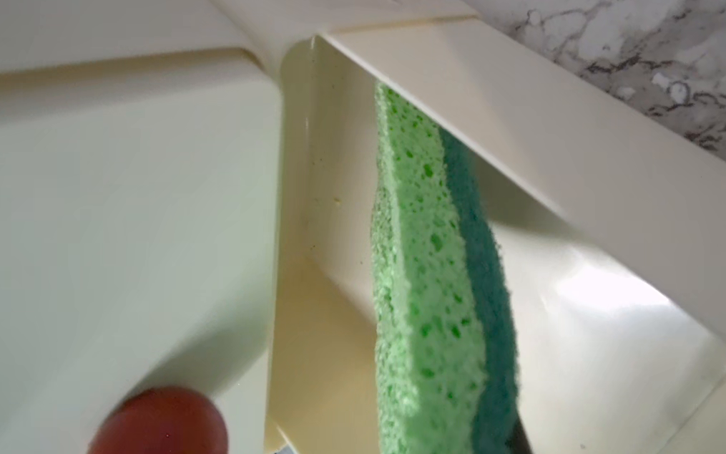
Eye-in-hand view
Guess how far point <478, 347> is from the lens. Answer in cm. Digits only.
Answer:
8.1
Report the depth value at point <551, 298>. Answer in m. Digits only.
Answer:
0.163
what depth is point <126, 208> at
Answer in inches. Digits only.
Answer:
3.9
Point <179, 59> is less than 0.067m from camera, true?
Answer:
No
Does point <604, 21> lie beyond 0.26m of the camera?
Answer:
No
